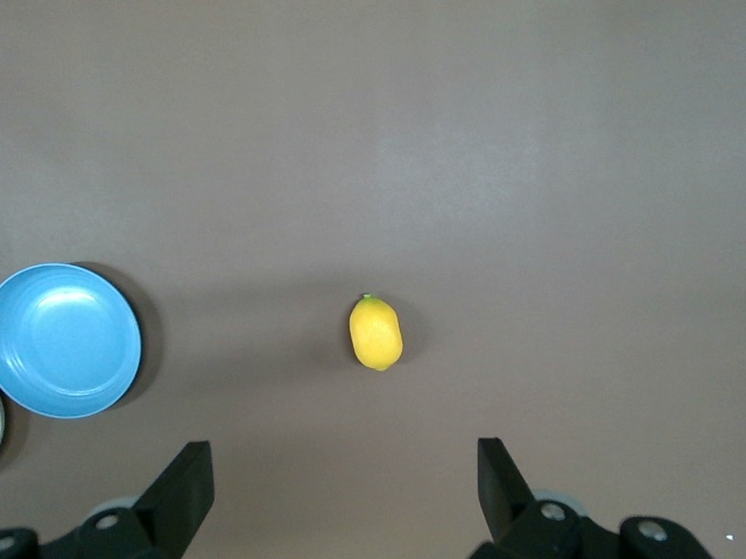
Sanity check: how long is the lemon really?
Answer: approximately 9.4cm
In this image, is the lemon narrower than 4.3cm?
Answer: nope
How far apart, point to point, are the lemon at (374, 323) and the blue plate at (71, 344)?
Answer: approximately 39.3cm
What is the distance between the camera and the lemon?
Answer: approximately 52.5cm
